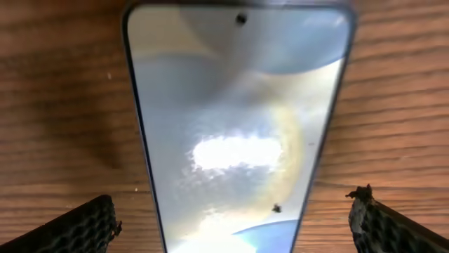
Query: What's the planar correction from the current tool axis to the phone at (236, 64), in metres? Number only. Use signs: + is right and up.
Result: 0.005, 0.056
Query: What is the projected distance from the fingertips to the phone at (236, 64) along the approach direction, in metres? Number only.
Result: 0.014
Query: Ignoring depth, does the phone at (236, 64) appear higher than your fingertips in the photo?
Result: yes
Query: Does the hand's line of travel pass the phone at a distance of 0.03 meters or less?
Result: no
